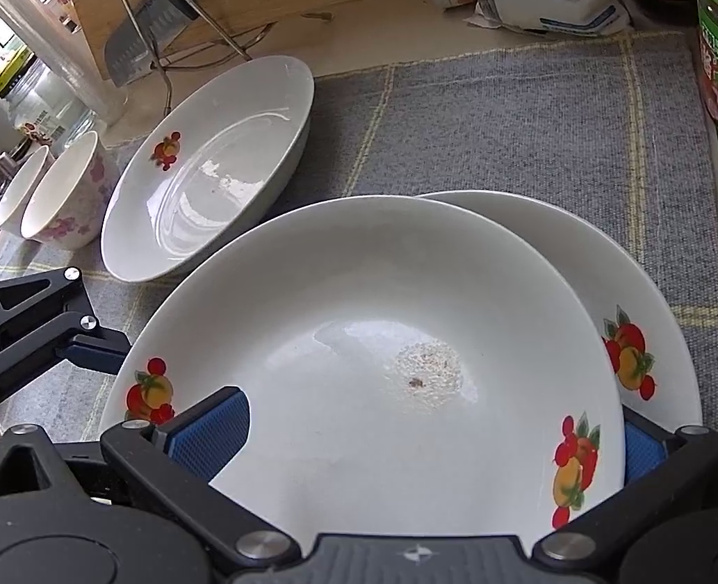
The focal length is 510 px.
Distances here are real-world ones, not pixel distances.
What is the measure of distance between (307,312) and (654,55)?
0.21 metres

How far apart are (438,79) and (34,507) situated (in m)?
0.28

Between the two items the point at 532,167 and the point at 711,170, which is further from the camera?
the point at 532,167

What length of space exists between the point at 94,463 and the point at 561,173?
0.20 m

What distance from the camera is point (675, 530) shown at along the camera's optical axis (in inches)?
1.99

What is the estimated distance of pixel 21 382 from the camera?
0.583ft

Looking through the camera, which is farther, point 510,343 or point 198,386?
point 198,386

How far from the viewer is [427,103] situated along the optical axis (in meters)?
0.27

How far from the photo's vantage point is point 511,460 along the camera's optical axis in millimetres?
134

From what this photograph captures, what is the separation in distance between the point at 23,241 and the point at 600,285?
61.3cm

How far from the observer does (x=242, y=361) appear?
18.7cm

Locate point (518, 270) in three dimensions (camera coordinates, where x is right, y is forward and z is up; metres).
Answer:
(0.043, 0.136, 0.006)

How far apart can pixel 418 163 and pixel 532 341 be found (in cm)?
14.4

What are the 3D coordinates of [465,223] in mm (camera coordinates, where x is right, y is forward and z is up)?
(31, 147, 20)

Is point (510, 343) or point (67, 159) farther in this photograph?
point (67, 159)

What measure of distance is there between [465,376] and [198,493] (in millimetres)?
99

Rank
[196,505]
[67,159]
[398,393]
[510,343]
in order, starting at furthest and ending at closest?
[67,159] → [398,393] → [510,343] → [196,505]

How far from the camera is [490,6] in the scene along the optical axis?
266 mm

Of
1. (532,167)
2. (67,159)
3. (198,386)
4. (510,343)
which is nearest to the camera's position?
(510,343)

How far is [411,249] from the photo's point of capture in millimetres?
161

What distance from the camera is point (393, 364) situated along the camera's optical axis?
0.546ft

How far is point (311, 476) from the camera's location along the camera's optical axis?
158 mm

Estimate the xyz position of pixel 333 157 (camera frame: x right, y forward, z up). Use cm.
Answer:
(-1.6, 29.0, 7.6)
